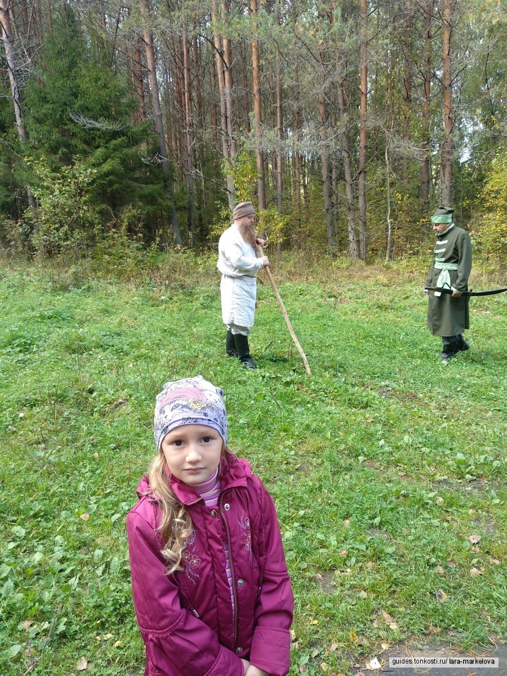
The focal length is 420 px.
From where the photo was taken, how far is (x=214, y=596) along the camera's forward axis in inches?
58.8

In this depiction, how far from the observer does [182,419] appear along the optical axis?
1.51 m

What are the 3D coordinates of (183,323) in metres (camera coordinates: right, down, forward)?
(-1.30, -0.27, 7.82)

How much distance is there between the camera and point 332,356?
6.42 metres

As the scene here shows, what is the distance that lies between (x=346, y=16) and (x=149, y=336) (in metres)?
15.9

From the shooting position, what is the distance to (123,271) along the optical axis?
1201 cm

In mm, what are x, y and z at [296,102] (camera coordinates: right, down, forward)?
(1843, -10056, 17938)

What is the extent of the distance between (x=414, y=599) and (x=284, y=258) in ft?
48.4

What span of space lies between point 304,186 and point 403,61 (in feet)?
24.7

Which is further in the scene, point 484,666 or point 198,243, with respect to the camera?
point 198,243

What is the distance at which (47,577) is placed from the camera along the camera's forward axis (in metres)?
2.58

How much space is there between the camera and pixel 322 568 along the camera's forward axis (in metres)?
2.75

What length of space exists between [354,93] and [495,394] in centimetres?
2032

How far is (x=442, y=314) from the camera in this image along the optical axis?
6.45 meters

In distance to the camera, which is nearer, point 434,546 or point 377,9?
point 434,546

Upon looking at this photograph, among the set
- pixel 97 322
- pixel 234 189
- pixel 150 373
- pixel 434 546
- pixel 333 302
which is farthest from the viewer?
pixel 234 189

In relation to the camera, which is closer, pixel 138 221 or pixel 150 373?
pixel 150 373

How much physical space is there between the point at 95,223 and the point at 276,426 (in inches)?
468

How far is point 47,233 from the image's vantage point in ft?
40.6

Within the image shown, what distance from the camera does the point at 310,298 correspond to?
1087 centimetres

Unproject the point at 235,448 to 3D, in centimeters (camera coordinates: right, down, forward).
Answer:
(-17, 104, 396)

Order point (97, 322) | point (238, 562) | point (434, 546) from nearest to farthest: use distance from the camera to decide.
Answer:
point (238, 562) → point (434, 546) → point (97, 322)

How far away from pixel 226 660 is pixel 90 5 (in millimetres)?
21993
